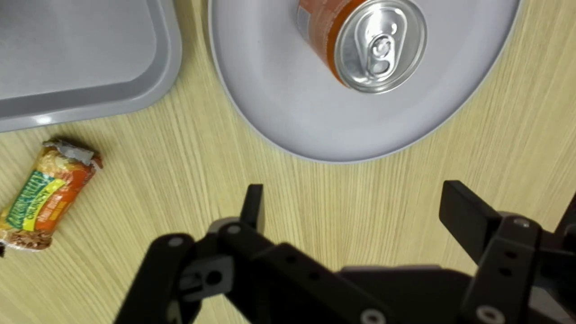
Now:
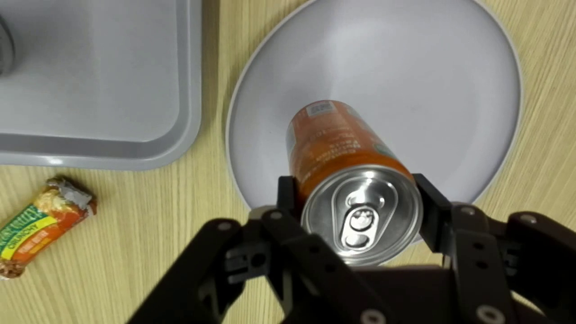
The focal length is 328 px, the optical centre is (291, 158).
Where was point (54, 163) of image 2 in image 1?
[42, 122]
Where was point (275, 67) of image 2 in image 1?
out of view
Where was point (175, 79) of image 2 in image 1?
out of view
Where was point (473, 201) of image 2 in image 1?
[486, 76]
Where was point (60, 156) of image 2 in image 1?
[46, 114]
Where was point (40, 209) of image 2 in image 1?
[46, 173]
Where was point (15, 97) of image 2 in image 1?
out of view
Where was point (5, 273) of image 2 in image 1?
[34, 246]
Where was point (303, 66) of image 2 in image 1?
out of view
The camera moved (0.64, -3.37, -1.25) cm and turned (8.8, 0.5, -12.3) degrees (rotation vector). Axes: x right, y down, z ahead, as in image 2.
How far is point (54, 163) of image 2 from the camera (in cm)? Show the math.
In image 1: (42, 122)
Lens distortion: small
Corrected for the turn = (42, 122) rotated by (-8.8, -0.5, 12.3) degrees = (50, 120)
Parallax in y = 120 - 163 = -43 px
Pixels from centre = 120 - 158 = -38 px
Depth = (focal length * move down - pixels from centre * move ahead) / parallax = (328 * (-3.37) - (-38) * (-1.25)) / (-43) = (-1105.36 - 47.5) / (-43) = -1152.86 / (-43) = 26.8 cm
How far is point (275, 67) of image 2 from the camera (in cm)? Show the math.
In image 1: out of view, so can't triangulate
Depth: about 26.2 cm
